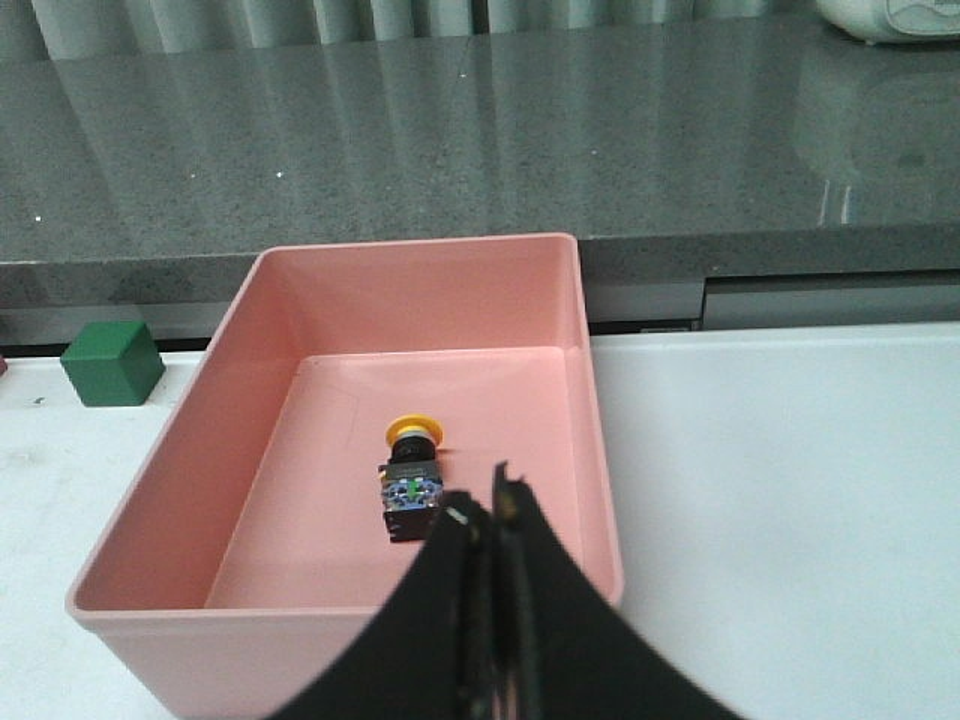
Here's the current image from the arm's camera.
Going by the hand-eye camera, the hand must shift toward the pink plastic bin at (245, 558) down.
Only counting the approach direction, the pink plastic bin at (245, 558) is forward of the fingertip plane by 27.5 centimeters.
